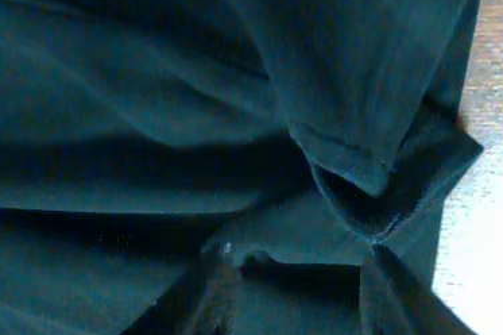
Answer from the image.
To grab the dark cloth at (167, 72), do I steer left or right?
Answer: left
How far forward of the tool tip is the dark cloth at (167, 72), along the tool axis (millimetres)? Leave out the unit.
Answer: 88
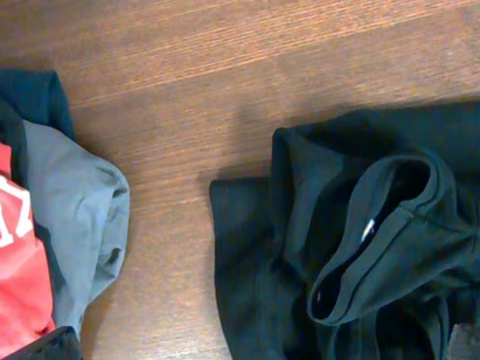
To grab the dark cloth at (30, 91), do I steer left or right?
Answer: left
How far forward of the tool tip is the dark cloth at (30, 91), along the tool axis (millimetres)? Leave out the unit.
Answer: 238
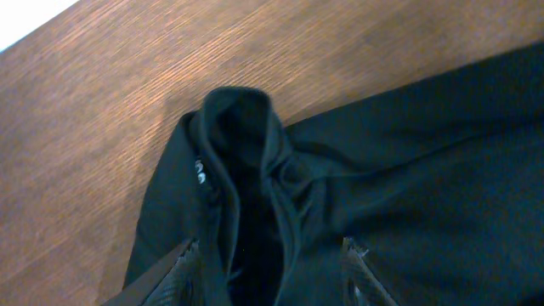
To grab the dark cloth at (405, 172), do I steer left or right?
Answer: right
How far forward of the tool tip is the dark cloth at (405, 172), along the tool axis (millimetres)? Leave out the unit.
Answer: 84
